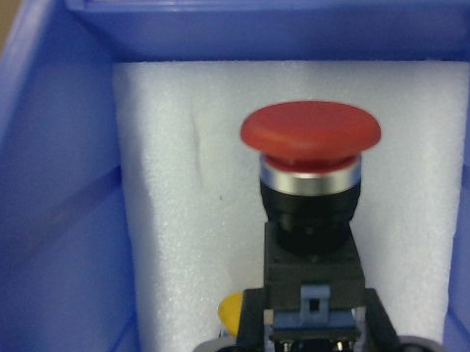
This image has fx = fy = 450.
If a tool sweeps the white foam located at [195, 212] leftward in the camera image, does the white foam located at [195, 212] get closer to the red button located at [308, 135]? Answer in JSON. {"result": "no"}
Suppose a caption reads 'the white foam located at [195, 212] appears on the right side of the red button located at [308, 135]'. Is the caption correct? Answer in JSON. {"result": "no"}
If this photo were flipped upside down, would the white foam located at [195, 212] appear below the red button located at [308, 135]? Answer in JSON. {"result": "no"}
In 'the white foam located at [195, 212] is ___ the camera than the red button located at [308, 135]', which phrase, closer to or farther from, would make the sentence right? Answer in JSON. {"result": "farther from"}
Lowering the maximum range of a depth filter until one of the red button located at [308, 135] or the white foam located at [195, 212] is dropped, which goes first? Answer in JSON. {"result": "the white foam"}
